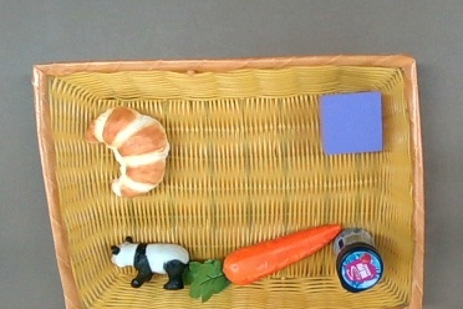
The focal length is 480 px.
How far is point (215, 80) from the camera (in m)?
0.515
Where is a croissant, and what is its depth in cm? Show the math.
Position in the image: (136, 140)
Edge pixels: (112, 109), (152, 187)
Apparent size = √((152 − 112)² + (187 − 109)²) = 88 px
Physical size ≈ 9.5 cm
Distance = focal length × physical size ÷ apparent size = 480 × 9.5 ÷ 88 = 51.8 cm
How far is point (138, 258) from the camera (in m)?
0.551
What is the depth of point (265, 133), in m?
0.560
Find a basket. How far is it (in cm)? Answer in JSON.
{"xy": [249, 178], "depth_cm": 56.8}
